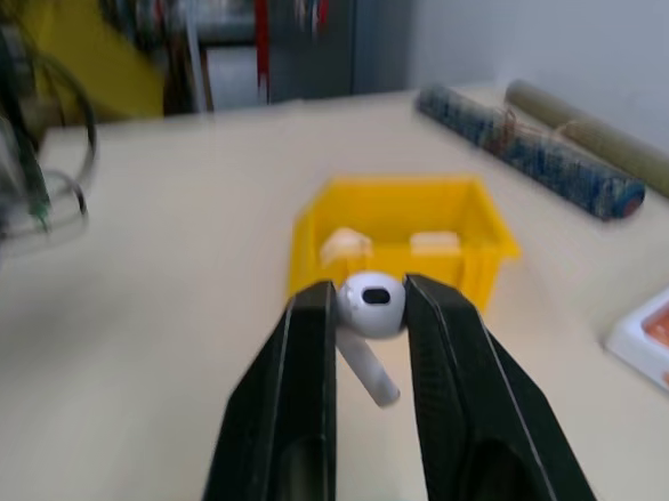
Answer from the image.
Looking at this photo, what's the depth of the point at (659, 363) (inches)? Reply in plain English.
The camera is separated from the point at (659, 363) by 12.9 inches.
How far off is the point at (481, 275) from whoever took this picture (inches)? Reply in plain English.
The range from the camera to the point at (481, 275) is 14.2 inches.
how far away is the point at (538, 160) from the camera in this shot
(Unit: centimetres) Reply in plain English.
Relative to the camera, the point at (538, 160) sits at a depth of 56.4 centimetres.
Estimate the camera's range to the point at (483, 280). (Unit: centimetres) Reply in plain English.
The point at (483, 280) lies at roughly 36.4 centimetres from the camera.
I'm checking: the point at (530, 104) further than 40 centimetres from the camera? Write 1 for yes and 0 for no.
1
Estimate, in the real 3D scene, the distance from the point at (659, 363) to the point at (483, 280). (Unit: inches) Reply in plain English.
The actual distance between the point at (659, 363) and the point at (483, 280) is close to 5.5 inches.
